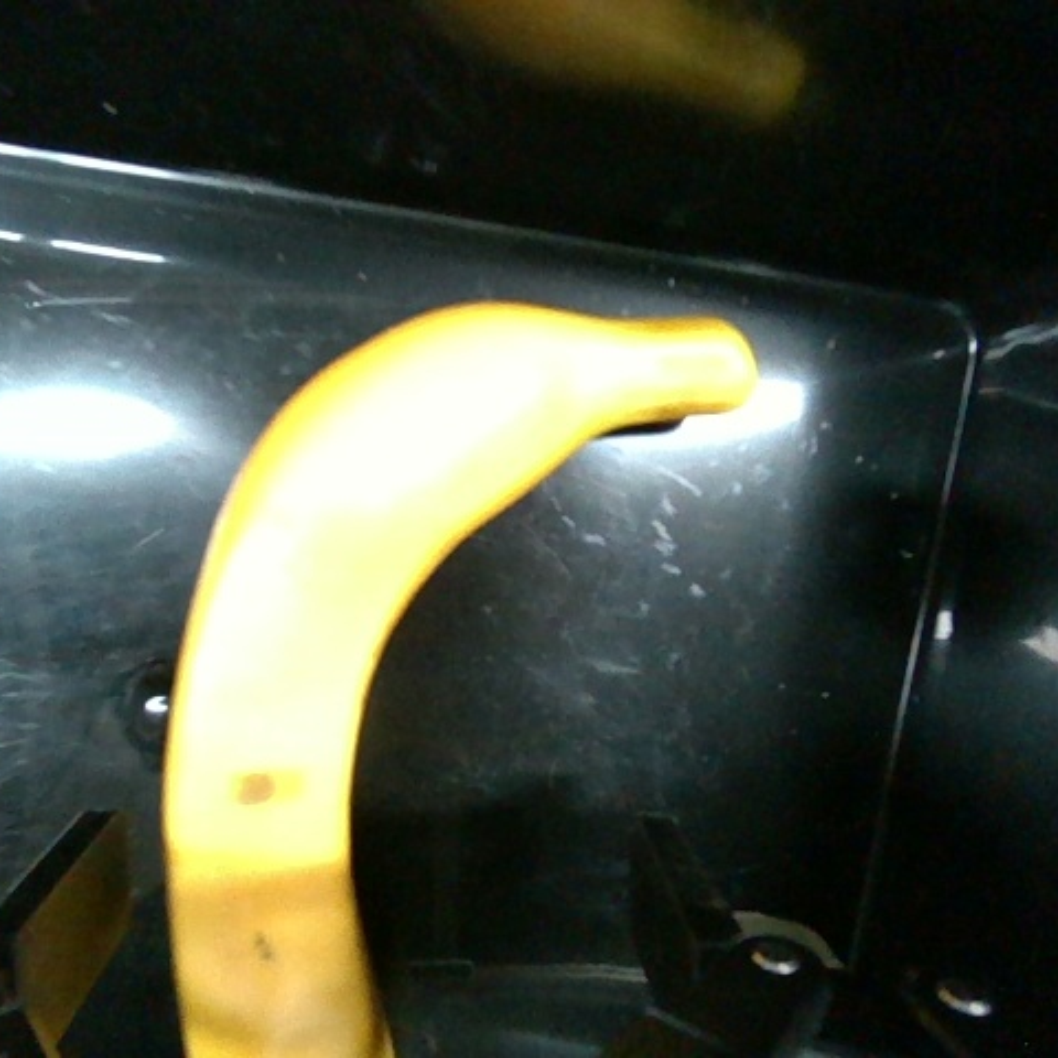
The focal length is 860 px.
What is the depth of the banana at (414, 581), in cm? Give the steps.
Physical size ~ 13.2 cm
Edges: (181, 1011), (560, 312)
Size in pixels = sqrt((560 - 181)**2 + (1011 - 312)**2) = 795 px
Depth = focal length * physical size / size in pixels = 860 * 13.2 / 795 = 14.3 cm
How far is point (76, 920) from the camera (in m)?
0.129
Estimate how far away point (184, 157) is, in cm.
16.6
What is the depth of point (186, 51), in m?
0.130
